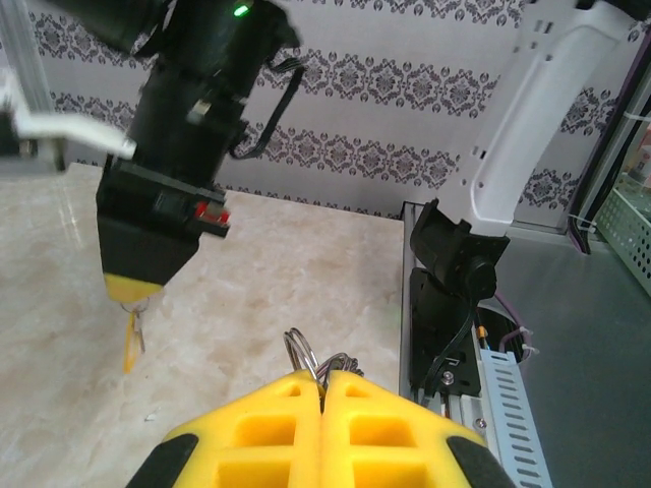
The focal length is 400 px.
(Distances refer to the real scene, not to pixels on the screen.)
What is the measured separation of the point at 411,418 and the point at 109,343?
41.7cm

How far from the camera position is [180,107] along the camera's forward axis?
217mm

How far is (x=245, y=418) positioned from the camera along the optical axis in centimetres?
7.2

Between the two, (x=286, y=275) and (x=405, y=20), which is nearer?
(x=286, y=275)

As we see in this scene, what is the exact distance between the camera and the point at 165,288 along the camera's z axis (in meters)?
0.49

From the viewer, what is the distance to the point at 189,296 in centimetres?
48.1

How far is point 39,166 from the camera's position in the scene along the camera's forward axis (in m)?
0.21

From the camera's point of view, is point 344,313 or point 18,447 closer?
point 18,447

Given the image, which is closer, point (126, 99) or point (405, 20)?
point (405, 20)

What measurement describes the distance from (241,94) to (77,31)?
670 mm

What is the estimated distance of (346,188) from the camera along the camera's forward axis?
0.75m

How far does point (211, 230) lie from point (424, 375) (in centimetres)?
28.1

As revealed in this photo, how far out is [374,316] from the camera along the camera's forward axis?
1.583 feet

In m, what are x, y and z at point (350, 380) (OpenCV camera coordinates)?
(0.007, 0.028, 0.085)

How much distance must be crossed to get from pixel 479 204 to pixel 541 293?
0.27m

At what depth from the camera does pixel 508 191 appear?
0.35m

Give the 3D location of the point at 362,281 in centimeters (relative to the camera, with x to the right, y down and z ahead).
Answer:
(5.9, 4.5, 53.6)
